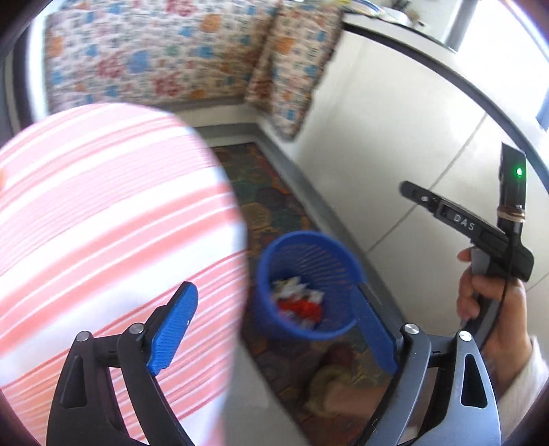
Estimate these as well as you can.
Please estimate how far the point at [292, 209] lies from the point at [167, 339]. Measure in millimeters. Tell me briefly.

Estimated: 882 mm.

Please estimate how far the point at [206, 401] lies from the point at [372, 66]. Measure in millimeters. Tell me briefly.

Estimated: 814 mm.

Please estimate how far the point at [275, 345] lies from the point at [425, 289]. Measure in millimeters. Tell me briefly.

Estimated: 508 mm.

